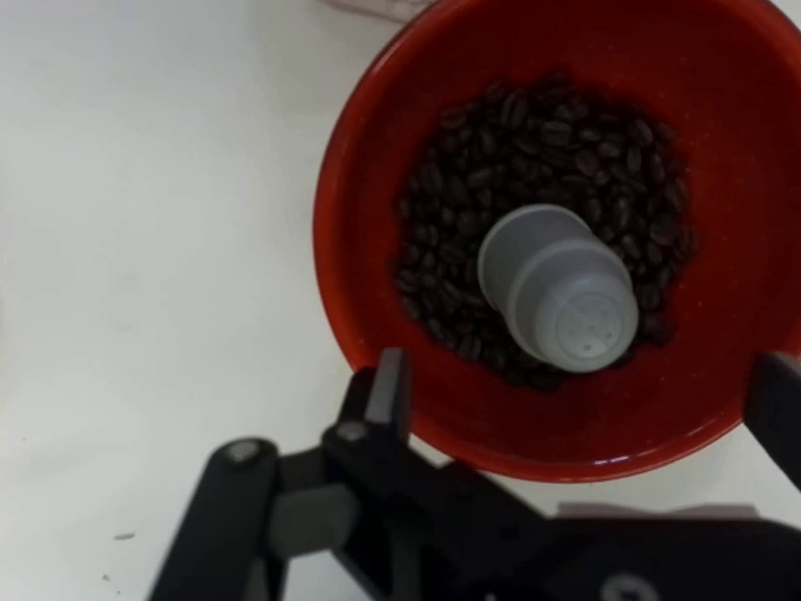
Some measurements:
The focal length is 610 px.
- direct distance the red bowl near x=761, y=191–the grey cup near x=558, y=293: 94 millimeters
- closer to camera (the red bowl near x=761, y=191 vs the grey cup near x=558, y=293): the grey cup
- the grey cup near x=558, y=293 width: 39 millimeters
